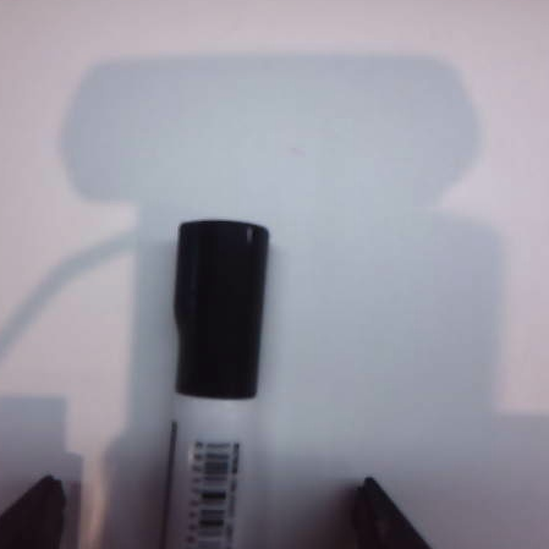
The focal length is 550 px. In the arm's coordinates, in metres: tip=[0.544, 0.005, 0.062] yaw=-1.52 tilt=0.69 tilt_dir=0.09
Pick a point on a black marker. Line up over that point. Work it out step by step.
Black marker: pixel (218, 396)
Where the gripper would land: (212, 499)
Offset right in the image ≈ 0.001 m
Offset up in the image ≈ 0.018 m
Image right, in the arm's axes = (cos(yaw), sin(yaw)) = (cos(-1.52), sin(-1.52)) = (0.051, -0.999)
Image up, in the arm's axes = (-sin(yaw), cos(yaw)) = (0.999, 0.051)
Move = offset right × image right + offset up × image up = 0.001 × (0.051, -0.999) + 0.018 × (0.999, 0.051) = (0.018, 0.000) m
New position = tip + move = (0.544, 0.005) + (0.018, 0.000) = (0.562, 0.005) m
Distance to move = √(0.018² + 0.000²) = 0.018 m
Lined up before moving (within 0.02 m)? 0.018 < 0.02, so yes
